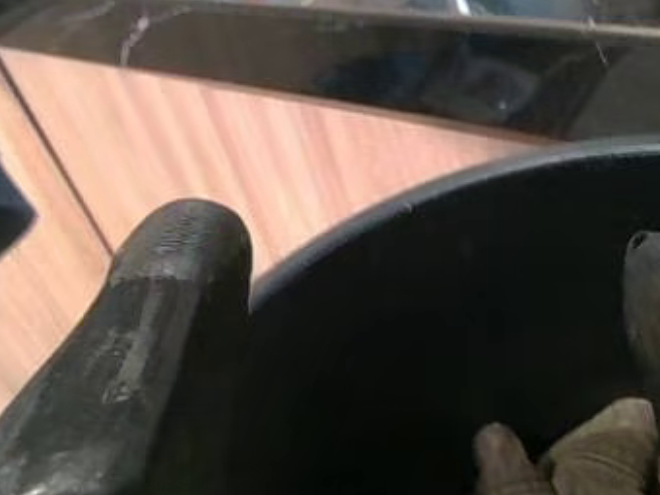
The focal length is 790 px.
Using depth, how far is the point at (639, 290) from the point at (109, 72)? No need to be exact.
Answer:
95 centimeters
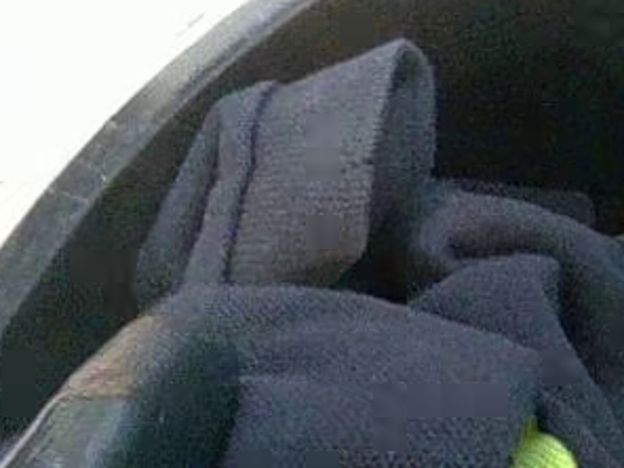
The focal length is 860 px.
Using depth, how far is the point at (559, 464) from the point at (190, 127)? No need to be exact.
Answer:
10 centimeters
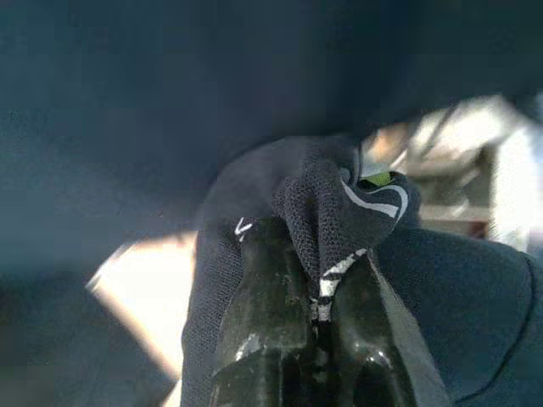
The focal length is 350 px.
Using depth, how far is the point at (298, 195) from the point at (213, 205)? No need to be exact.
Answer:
5 centimeters
